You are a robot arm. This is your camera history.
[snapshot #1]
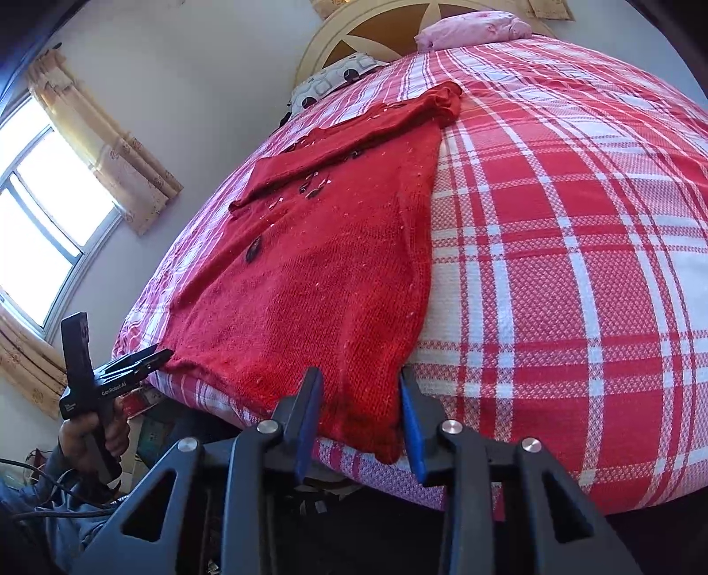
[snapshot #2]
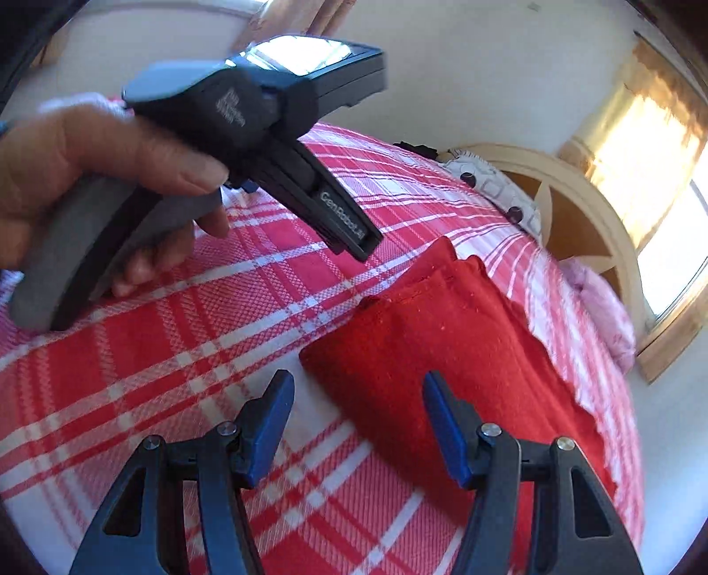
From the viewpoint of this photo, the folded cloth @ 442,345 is 16.1 cm away.
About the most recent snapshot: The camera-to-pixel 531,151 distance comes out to 119.3 cm.
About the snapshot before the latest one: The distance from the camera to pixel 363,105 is 51.5 cm.
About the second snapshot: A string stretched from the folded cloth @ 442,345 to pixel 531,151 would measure 171.7 cm.
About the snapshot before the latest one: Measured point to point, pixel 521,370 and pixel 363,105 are 65.1 cm apart.
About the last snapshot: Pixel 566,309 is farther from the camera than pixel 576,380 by 28.6 cm.
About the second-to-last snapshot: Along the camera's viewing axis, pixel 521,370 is 9.3 cm out.
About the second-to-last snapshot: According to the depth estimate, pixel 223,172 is 167.8 cm from the camera.
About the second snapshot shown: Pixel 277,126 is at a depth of 8.6 cm.
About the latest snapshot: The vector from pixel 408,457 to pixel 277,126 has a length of 16.2 cm.
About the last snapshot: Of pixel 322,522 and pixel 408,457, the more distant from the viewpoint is pixel 408,457.
